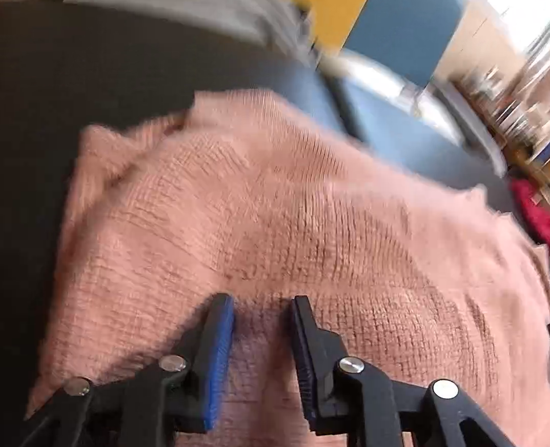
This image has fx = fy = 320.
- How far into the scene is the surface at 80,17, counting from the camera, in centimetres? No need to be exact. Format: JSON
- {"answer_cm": 24}
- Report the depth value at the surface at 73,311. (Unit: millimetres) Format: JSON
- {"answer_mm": 90}
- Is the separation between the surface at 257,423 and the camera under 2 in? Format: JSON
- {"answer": false}
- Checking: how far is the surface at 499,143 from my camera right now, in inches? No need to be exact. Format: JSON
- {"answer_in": 43}
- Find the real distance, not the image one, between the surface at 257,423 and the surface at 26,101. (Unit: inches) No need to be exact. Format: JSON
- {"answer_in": 9}
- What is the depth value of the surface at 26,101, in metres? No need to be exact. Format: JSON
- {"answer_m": 0.15}
